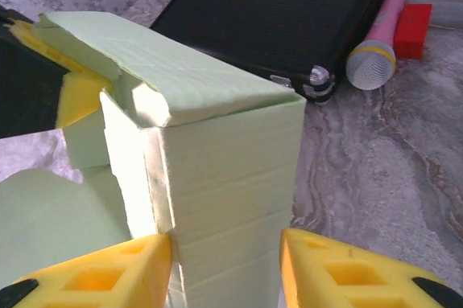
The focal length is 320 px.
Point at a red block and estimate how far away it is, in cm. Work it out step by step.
Pixel: (414, 19)
Opposite edges: (405, 58), (417, 4)
Size in the image = √((417 − 405)² + (58 − 4)²) = 55 px
True size ≈ 6.7 cm
Distance from the camera = focal length × true size ÷ size in the image = 320 × 6.7 ÷ 55 = 39.0 cm
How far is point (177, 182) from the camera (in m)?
0.080
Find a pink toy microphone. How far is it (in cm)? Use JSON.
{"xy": [370, 63], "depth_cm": 33.5}
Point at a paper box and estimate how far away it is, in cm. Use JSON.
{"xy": [202, 133], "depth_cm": 7.8}
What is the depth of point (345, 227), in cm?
30.8
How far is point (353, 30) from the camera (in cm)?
35.7
